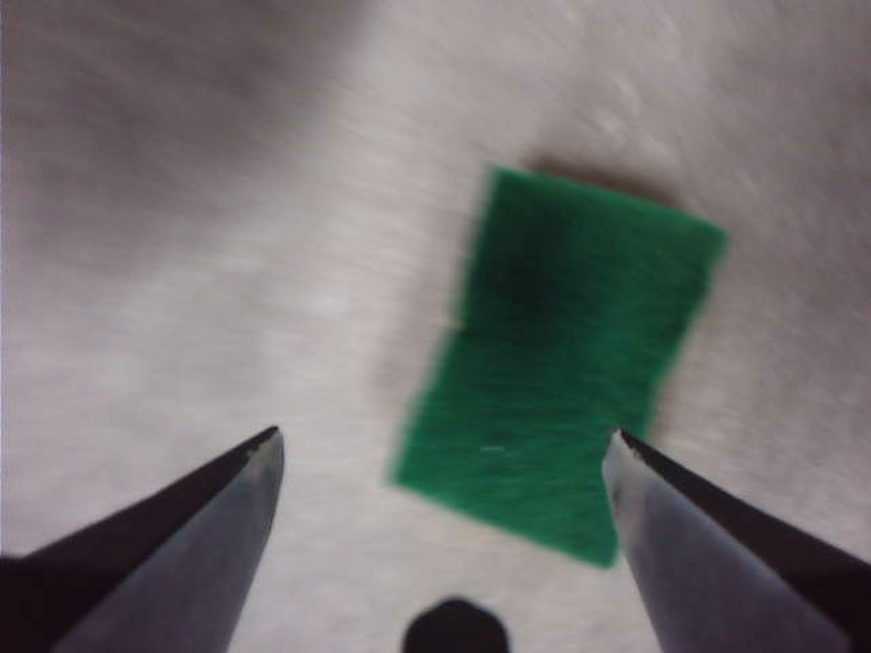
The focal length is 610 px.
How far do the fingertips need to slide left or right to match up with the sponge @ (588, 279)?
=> Right 0.041 metres
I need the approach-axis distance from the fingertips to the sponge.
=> 0.052 metres
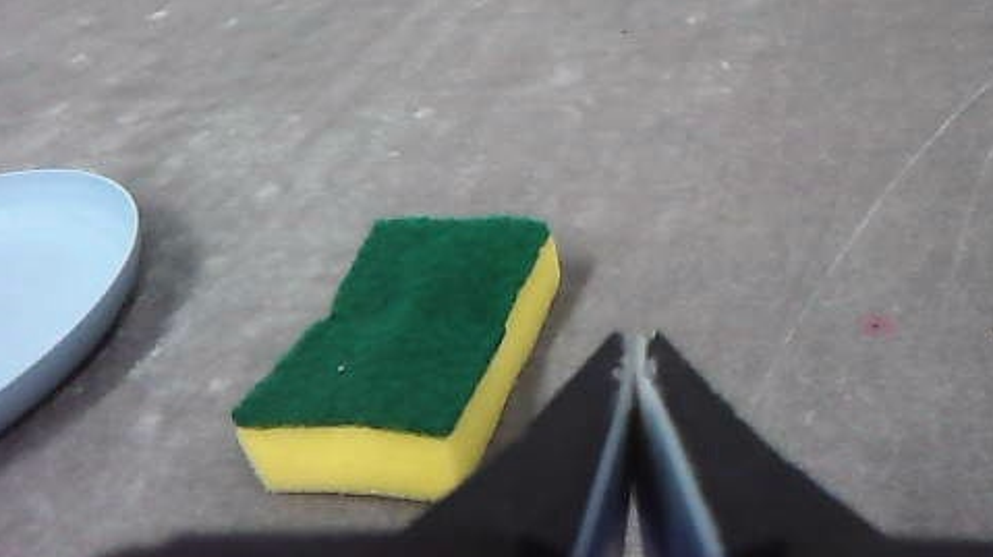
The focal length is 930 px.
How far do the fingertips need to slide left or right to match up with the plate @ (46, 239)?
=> Left 0.263 metres
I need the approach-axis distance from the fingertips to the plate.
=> 0.266 metres
